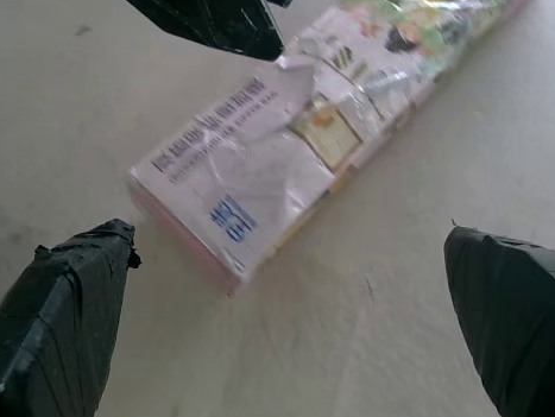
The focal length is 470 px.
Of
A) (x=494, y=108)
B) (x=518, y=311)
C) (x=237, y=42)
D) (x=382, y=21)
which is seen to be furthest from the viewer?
(x=494, y=108)

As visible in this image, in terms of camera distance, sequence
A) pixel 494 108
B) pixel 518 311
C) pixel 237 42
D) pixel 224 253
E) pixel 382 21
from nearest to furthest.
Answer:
pixel 518 311 → pixel 237 42 → pixel 224 253 → pixel 382 21 → pixel 494 108

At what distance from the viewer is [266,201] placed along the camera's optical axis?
16.8 cm

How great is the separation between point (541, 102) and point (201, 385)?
221mm

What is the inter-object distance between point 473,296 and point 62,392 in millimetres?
74

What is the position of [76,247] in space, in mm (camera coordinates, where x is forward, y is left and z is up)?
(83, 37, -7)

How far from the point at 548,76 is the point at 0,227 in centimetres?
28.4

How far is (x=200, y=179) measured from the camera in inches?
6.58

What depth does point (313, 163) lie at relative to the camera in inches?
6.88

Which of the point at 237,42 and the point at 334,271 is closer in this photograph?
the point at 237,42

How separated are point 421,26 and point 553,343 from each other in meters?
0.163

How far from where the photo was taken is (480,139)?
23.9cm

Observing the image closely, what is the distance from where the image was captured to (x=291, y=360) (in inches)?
7.53

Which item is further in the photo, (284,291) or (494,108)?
(494,108)

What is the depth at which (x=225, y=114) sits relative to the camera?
17.6cm

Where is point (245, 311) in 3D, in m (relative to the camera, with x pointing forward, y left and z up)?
(0.194, 0.014, -0.043)

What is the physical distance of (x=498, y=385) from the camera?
83 mm

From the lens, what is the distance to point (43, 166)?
20.6 centimetres

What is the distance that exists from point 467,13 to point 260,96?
0.341 feet

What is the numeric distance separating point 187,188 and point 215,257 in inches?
1.05

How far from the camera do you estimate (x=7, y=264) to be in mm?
188

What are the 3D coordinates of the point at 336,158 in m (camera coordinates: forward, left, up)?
(0.178, -0.022, 0.019)

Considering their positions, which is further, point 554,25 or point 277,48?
point 554,25
